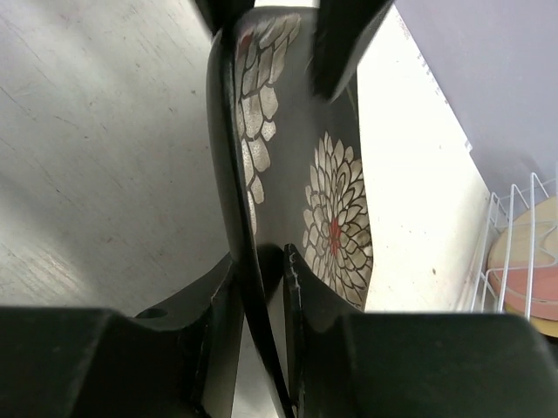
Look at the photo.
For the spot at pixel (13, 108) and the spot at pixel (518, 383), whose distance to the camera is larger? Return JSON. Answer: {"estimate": "spot at pixel (13, 108)"}
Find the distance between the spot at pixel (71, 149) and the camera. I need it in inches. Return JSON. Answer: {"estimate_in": 6.4}
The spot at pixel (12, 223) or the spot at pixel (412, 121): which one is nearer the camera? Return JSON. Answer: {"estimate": "spot at pixel (12, 223)"}
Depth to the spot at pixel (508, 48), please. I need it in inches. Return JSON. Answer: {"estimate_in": 16.5}
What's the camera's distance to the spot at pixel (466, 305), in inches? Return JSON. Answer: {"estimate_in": 15.5}
